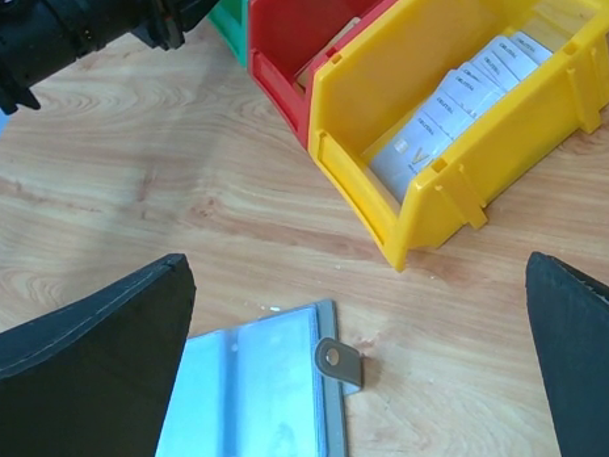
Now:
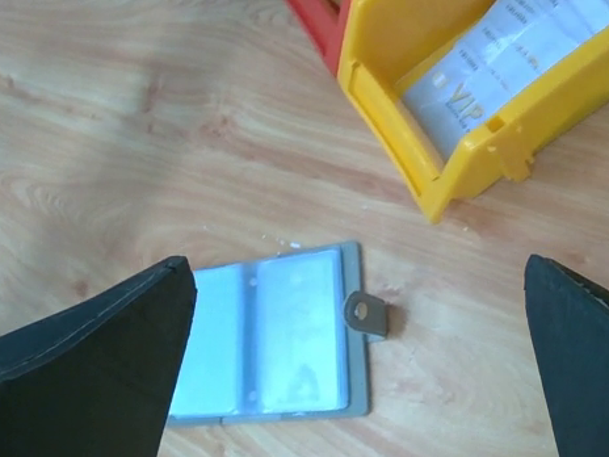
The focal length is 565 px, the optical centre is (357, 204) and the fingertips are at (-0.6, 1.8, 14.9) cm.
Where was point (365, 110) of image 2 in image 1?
[333, 175]
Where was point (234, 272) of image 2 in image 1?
[217, 338]
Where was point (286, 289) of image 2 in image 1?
[266, 350]
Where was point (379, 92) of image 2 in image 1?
[346, 159]
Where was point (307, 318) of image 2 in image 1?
[286, 376]
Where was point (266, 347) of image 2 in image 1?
[246, 409]
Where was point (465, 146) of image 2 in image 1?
[414, 187]
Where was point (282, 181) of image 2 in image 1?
[263, 251]
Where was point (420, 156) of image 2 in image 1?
[383, 211]
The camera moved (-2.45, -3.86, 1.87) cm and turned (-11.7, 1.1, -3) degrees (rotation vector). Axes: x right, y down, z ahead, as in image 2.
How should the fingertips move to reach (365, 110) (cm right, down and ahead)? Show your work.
In image 1: (333, 175)
Lens distortion: small
Without the rotation = (333, 175) rotated by (11.7, -1.1, 3) degrees = (326, 55)
Disparity in y = 55 − 110 = -55 px
Pixels from centre = 55 − 204 = -149 px
Depth = (focal length × move down − pixels from centre × move ahead) / disparity = (565 × (-3.86) − (-149) × 1.87) / (-55) = (-2180.9 − (-278.63)) / (-55) = -1902.27 / (-55) = 34.6 cm
Right of the camera = (x − centre x) × depth / focal length = (365 − 357) × 34.6 / 565 = 0.5 cm
Down from the camera = (y − centre y) × depth / focal length = (110 − 204) × 34.6 / 565 = -5.8 cm
Offset = (right, down, depth) − fingertips = (0.5, -5.8, 34.6) − (-0.6, 1.8, 14.9) = (1.1, -7.6, 19.7) cm
Between the fingers? no
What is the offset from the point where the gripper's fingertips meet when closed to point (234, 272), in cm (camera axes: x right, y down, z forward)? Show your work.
In image 1: (217, 338)
Lens distortion: small
Without the rotation = (217, 338) rotated by (11.7, -1.1, 3) degrees = (205, 213)
Disparity in y = 213 − 272 = -59 px
Pixels from centre = 213 − 204 = 9 px
Depth = (focal length × move down − pixels from centre × move ahead) / disparity = (565 × (-3.86) − 9 × 1.87) / (-59) = (-2180.9 − 16.83) / (-59) = -2197.73 / (-59) = 37.2 cm
Right of the camera = (x − centre x) × depth / focal length = (234 − 357) × 37.2 / 565 = -8.1 cm
Down from the camera = (y − centre y) × depth / focal length = (272 − 204) × 37.2 / 565 = 4.5 cm
Offset = (right, down, depth) − fingertips = (-8.1, 4.5, 37.2) − (-0.6, 1.8, 14.9) = (-7.5, 2.7, 22.3) cm
Between the fingers? no
